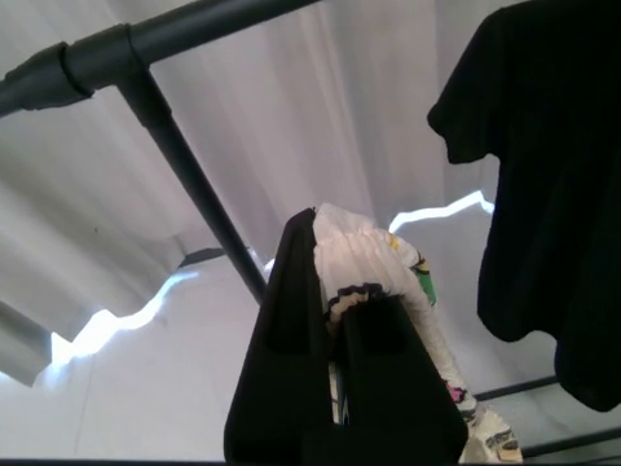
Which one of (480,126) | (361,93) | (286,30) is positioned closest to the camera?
(480,126)

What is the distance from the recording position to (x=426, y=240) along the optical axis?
1.444 m

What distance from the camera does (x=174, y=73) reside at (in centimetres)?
103.9

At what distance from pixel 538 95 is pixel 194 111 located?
909mm

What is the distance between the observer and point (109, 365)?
4.752ft

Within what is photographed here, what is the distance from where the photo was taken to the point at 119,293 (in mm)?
1516

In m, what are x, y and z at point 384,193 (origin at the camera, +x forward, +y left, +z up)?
(1.496, -0.257, 0.138)

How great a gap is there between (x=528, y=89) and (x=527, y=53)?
0.123 ft

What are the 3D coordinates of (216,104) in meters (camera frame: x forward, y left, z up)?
(1.133, 0.256, 0.350)

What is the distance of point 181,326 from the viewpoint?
1.477 meters

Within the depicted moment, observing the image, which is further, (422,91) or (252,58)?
(422,91)

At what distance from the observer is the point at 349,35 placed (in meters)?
1.059

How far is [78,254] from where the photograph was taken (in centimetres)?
135.1

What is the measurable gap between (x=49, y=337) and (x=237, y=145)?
1.066 meters

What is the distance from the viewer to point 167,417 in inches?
50.32

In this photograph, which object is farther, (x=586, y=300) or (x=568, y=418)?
(x=568, y=418)

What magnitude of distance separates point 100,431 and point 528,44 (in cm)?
149.4

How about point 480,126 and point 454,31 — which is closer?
point 480,126

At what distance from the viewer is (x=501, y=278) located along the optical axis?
2.093ft

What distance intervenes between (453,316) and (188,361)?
33.57 inches

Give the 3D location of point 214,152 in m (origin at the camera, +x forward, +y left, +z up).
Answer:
(1.244, 0.288, 0.241)

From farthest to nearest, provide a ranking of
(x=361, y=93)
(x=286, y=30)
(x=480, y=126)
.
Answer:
(x=361, y=93) > (x=286, y=30) > (x=480, y=126)

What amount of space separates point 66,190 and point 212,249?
1.762ft
